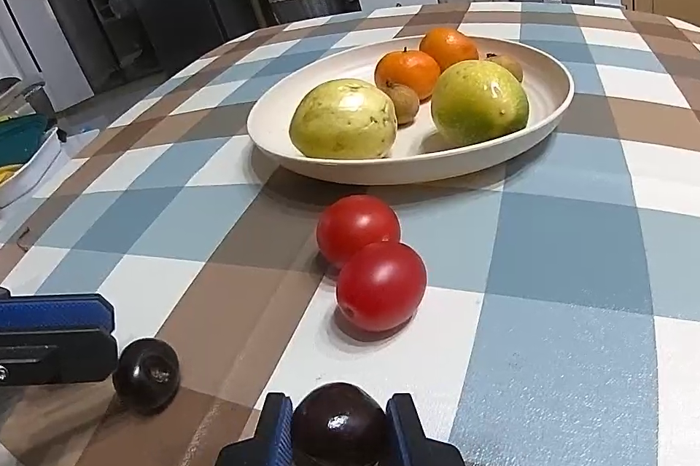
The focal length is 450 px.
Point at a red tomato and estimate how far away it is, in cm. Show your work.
Position in the image: (382, 279)
Edge pixels: (348, 320), (415, 253)
Size in the image = sqrt((415 - 348)^2 + (320 - 253)^2) = 95 px
Real size ≈ 3.1 cm
Distance = focal length * real size / size in the image = 450 * 3.1 / 95 = 14.7 cm
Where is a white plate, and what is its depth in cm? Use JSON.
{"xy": [415, 167], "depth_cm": 18.5}
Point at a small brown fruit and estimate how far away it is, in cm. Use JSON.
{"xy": [407, 102], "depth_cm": 23.5}
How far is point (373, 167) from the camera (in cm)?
18.7
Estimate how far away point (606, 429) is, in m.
0.113
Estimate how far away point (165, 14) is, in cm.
190.7
